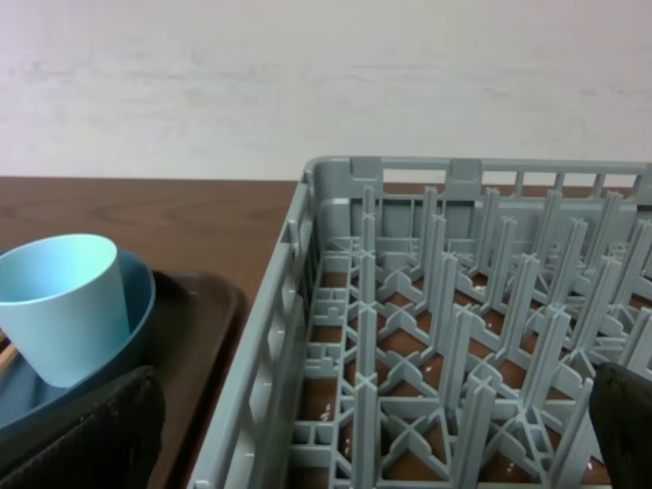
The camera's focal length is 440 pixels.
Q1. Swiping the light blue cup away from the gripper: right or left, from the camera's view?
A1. Left.

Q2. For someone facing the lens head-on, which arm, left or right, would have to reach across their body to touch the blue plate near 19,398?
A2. Left.

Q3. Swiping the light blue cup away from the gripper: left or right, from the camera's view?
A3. Left.

